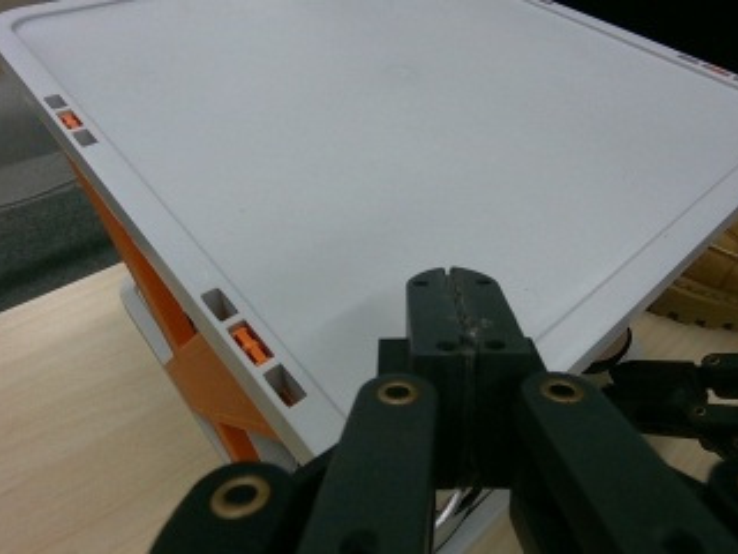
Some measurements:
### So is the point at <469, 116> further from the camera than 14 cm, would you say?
Yep

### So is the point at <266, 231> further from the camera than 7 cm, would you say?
Yep

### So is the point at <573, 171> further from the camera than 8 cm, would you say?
Yep

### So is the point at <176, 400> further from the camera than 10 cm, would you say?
Yep

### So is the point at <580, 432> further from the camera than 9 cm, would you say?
Nope

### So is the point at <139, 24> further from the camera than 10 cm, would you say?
Yep

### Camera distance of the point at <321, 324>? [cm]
About 11.6 cm

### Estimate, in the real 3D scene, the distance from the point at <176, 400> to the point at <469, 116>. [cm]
About 22.1 cm

